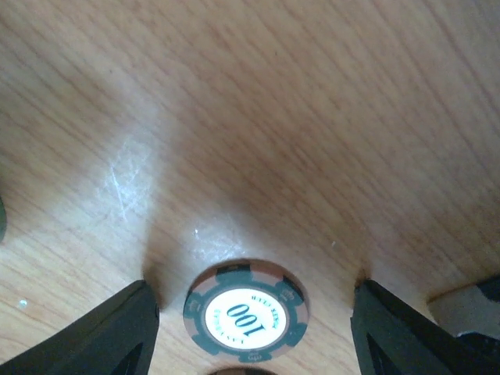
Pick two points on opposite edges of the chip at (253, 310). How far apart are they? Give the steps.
True size ≈ 3.9 cm
Edge pixels: (185, 322), (306, 301)
Apparent size = √((306 - 185)² + (322 - 301)²) = 123 px
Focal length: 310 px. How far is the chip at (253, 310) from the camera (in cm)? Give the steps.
Distance from the camera = focal length × true size / apparent size = 310 × 3.9 / 123 = 9.8 cm
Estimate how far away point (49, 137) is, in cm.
7.8
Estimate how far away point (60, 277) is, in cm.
9.6
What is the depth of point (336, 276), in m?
0.093
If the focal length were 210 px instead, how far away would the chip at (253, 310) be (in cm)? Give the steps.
Distance from the camera = focal length × true size / apparent size = 210 × 3.9 / 123 = 6.7 cm
